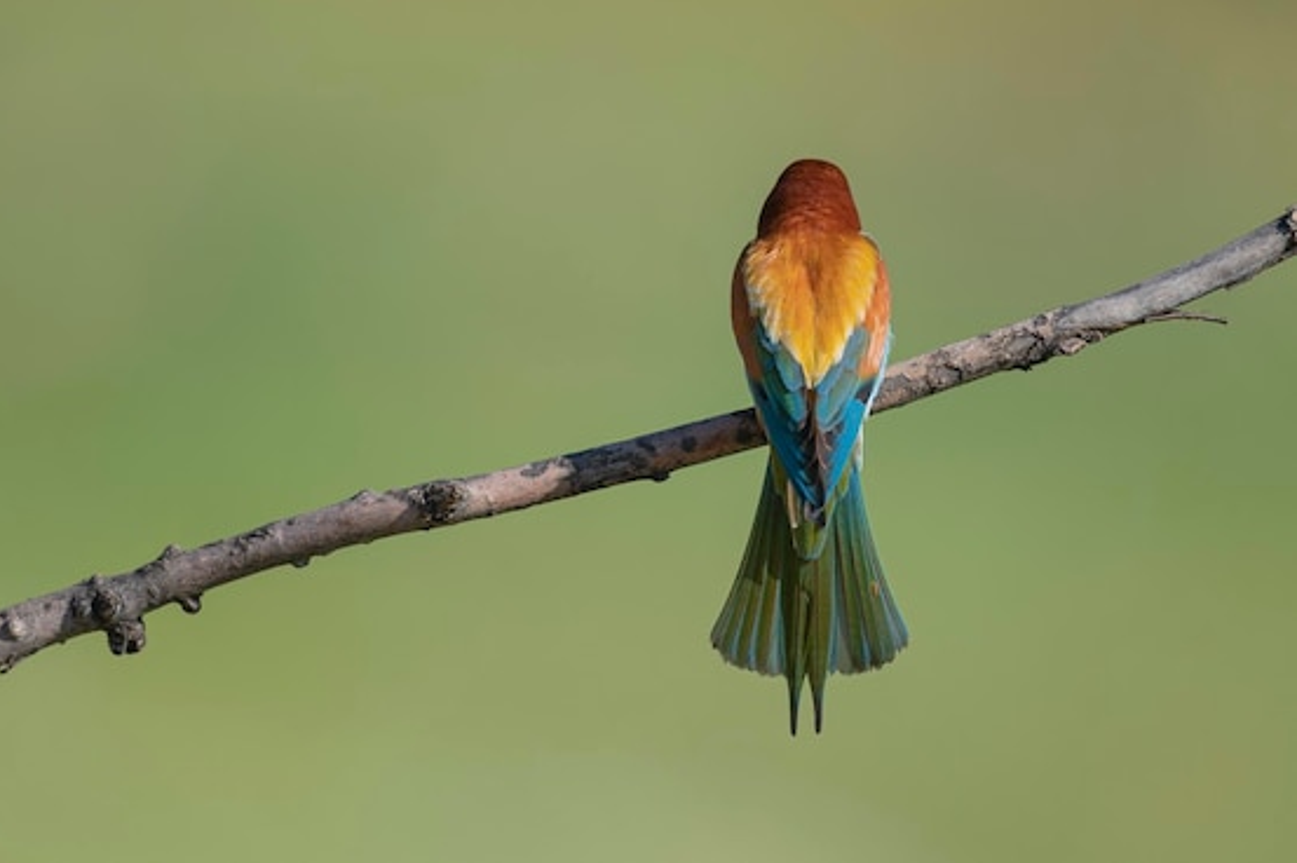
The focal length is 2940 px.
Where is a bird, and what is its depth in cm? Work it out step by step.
Pixel: (810, 442)
Edge pixels: (815, 160), (815, 728)
Size in pixels = 728 - 160 = 568 px
Actual size ≈ 24.0 cm
Depth = focal length × actual size / size in pixels = 2940 × 24.0 / 568 = 124.2 cm
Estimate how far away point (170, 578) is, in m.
1.079
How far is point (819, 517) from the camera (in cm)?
122.7
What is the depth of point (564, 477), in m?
1.100
